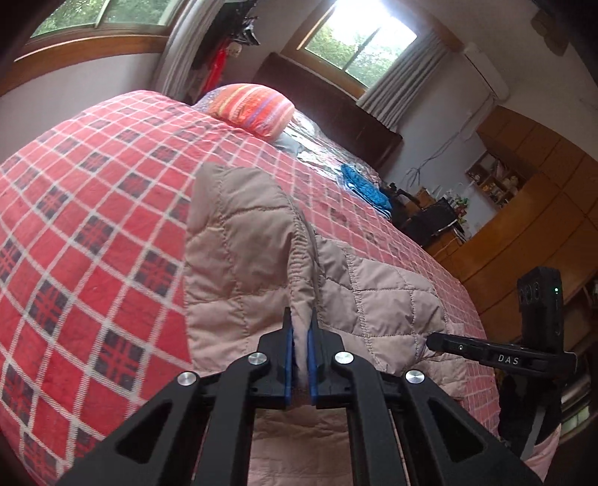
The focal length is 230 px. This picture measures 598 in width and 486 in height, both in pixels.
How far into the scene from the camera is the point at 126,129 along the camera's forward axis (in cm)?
29.6

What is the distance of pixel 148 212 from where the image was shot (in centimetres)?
23.9

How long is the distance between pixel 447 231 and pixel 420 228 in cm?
34.1

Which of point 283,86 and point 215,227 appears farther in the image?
point 283,86

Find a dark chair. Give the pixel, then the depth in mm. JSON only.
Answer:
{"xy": [429, 221], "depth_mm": 2163}

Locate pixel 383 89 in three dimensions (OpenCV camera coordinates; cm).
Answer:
(89.4, -172.2, 184.0)

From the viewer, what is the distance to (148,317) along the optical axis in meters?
0.176

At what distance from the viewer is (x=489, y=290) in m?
1.397

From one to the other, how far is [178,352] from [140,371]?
0.042 m

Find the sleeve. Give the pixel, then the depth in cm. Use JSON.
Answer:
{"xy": [243, 243], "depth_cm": 12.8}

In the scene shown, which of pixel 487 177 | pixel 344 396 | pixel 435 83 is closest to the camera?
pixel 344 396

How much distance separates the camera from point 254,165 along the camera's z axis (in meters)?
0.445

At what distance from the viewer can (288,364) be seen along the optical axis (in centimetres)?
7.7

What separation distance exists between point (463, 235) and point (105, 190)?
9.462 feet

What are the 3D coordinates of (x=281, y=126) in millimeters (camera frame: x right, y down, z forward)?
(-90, -718, 1157)

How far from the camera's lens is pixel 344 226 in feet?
1.585

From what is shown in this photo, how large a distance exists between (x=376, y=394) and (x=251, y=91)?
141.8cm

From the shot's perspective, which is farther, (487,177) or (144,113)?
(487,177)

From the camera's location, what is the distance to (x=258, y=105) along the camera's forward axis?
1.030m
